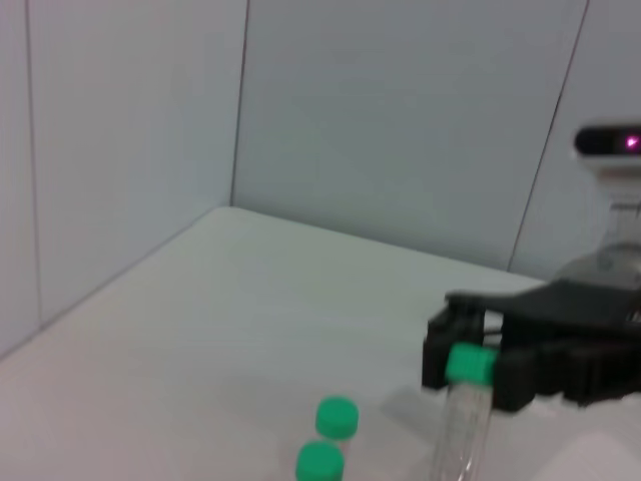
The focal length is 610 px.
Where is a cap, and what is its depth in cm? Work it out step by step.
Location: (318, 463)
Endpoints: (297, 460), (344, 460)
Apparent size = 344 - 297 = 47 px
True size ≈ 2.1 cm
Depth = focal length × true size / apparent size = 610 × 2.1 / 47 = 27.3 cm
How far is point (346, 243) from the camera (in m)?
0.806
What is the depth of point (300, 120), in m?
0.812
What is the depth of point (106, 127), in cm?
54.1
